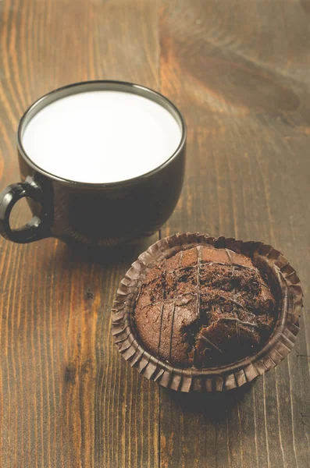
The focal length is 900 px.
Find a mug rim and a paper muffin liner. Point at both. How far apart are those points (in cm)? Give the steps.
Mug rim: pixel (95, 87), depth ≈ 53.1 cm
Paper muffin liner: pixel (218, 373), depth ≈ 42.3 cm
Difference across the image ≈ 16.5 cm
Depth difference = 53.1 - 42.3 = 10.8 cm
Total distance = √(difference across the image² + depth difference²) = √(16.5² + 10.8²) = 19.7 cm
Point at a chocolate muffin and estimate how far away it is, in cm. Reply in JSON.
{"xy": [204, 308], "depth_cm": 43.8}
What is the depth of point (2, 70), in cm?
68.9
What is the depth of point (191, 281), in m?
0.45
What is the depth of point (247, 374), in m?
0.42
